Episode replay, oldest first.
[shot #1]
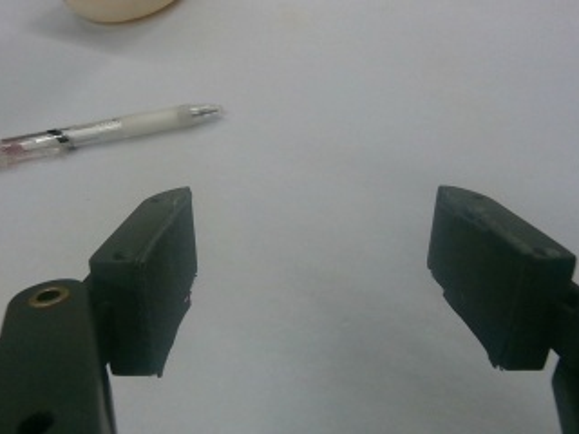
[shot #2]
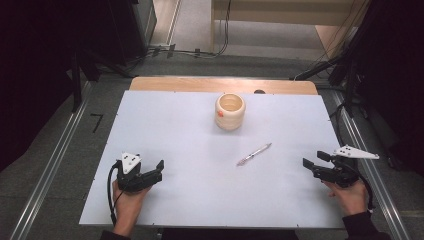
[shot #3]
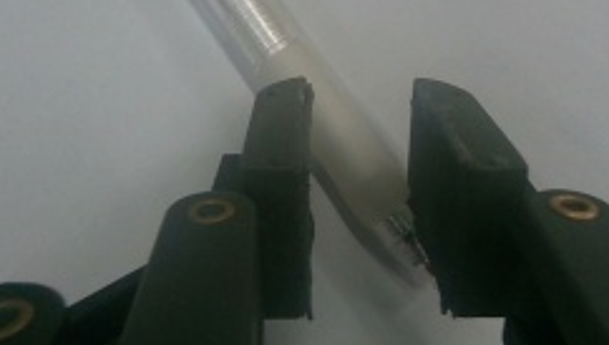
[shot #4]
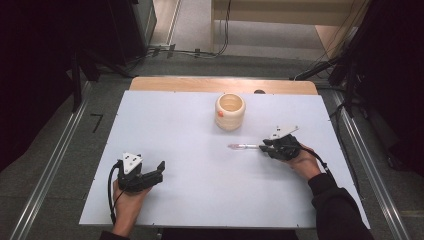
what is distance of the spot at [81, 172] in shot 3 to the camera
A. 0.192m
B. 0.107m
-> B. 0.107m
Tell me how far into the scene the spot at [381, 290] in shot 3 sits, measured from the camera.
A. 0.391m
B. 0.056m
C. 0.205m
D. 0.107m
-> D. 0.107m
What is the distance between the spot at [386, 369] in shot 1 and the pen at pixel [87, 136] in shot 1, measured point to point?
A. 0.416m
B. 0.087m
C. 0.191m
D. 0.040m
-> C. 0.191m
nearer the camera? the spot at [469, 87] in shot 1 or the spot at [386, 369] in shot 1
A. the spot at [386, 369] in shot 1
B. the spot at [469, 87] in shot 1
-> A. the spot at [386, 369] in shot 1
